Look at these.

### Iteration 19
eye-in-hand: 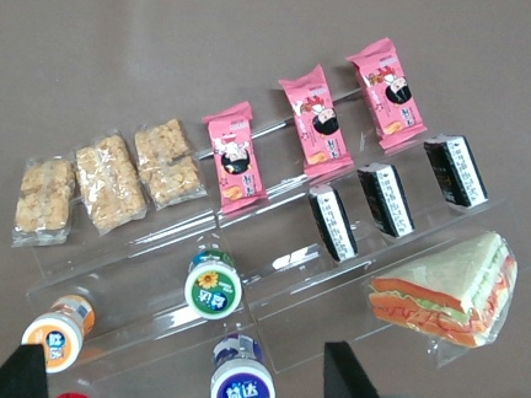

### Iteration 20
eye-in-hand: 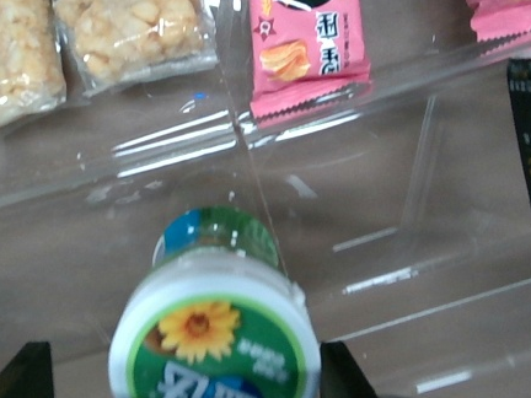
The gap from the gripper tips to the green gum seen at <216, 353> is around 4 cm.

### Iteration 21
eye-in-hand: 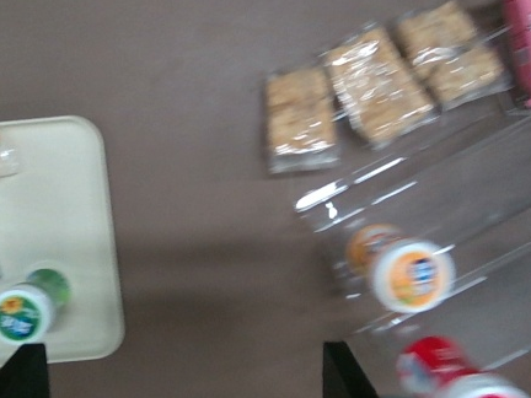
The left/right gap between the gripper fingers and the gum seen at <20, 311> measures 17 cm to the left.
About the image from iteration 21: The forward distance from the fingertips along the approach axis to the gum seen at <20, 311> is 27 cm.
